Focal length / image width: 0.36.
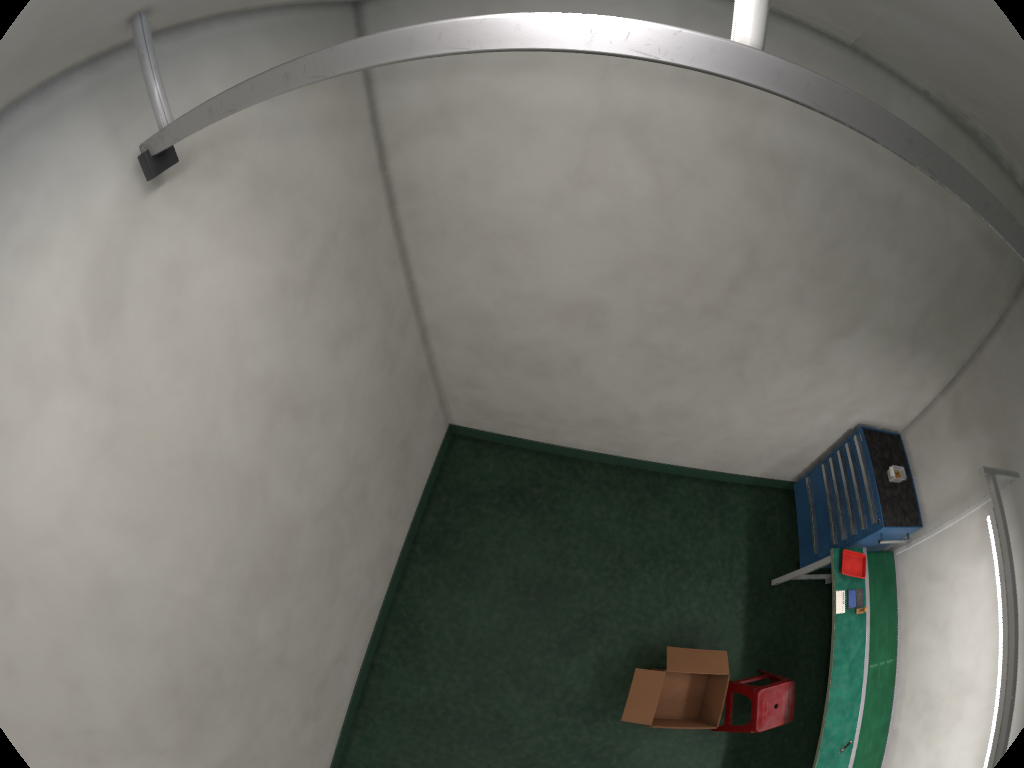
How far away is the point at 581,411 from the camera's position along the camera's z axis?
7.247 feet

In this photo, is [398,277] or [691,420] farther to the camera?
[691,420]

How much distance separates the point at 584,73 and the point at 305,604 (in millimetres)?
2165

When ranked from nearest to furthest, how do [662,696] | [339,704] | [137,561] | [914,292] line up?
1. [137,561]
2. [914,292]
3. [339,704]
4. [662,696]

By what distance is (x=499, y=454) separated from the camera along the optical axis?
268.6cm

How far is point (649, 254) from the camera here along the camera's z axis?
1311mm

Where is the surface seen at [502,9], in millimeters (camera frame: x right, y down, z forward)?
(-29, -1138, 718)

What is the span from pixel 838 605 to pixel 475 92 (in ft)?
9.25

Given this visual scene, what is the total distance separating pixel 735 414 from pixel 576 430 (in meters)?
1.02

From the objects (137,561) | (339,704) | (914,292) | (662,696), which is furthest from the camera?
(662,696)

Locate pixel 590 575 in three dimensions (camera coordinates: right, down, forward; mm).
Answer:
(499, 1216, 2111)

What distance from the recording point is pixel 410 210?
1.40 metres

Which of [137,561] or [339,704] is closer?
[137,561]

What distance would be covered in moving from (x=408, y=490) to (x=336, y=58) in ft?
7.14

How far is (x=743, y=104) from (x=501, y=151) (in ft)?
2.77

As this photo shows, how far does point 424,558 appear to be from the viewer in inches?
86.84

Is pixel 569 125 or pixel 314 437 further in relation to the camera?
pixel 314 437

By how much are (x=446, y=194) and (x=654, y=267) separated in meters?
0.87

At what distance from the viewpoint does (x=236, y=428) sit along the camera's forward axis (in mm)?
830

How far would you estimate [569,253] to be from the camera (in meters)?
1.41

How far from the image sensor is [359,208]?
46.96 inches

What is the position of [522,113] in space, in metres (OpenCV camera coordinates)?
(0.035, -0.895, 1.004)

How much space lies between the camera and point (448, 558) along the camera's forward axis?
2.21 meters
